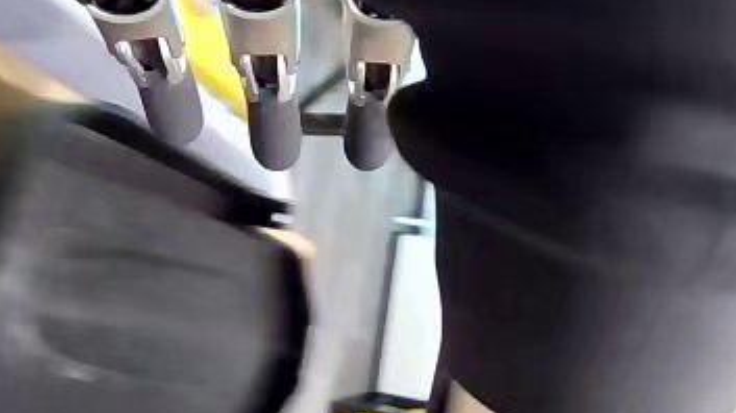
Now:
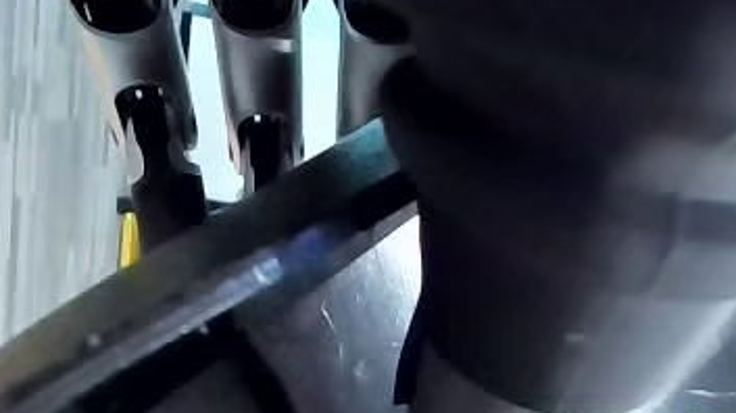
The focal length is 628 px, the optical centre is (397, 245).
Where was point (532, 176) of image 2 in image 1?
moved
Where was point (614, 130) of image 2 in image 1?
on the gripper
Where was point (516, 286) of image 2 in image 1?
on the gripper
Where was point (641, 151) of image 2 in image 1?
on the gripper
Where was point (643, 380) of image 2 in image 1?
on the gripper
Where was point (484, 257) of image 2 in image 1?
on the gripper
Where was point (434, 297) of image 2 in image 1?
on the gripper
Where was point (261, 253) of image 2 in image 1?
moved
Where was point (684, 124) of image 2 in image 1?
on the gripper
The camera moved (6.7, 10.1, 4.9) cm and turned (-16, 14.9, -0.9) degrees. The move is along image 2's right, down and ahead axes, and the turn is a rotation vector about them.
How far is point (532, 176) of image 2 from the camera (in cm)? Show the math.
Match in image 1: it moved, so can't triangulate
Depth by eye ≈ 6.5 cm
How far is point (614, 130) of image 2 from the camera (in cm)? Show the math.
Match in image 1: it moves with the camera, so can't triangulate
Depth by eye ≈ 6.2 cm
